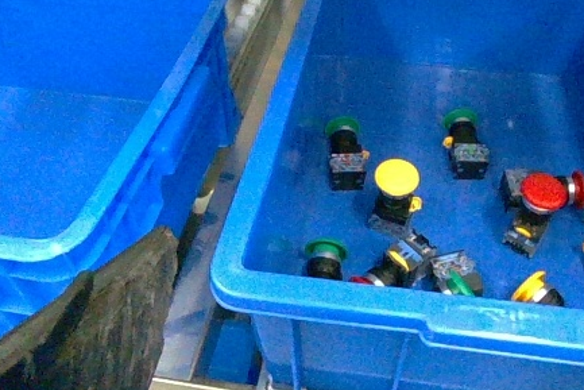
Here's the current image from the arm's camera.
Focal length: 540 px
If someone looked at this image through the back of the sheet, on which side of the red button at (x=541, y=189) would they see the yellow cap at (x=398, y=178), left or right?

right

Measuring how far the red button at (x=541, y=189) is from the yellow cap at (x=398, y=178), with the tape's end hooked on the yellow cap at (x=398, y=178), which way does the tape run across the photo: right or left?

right

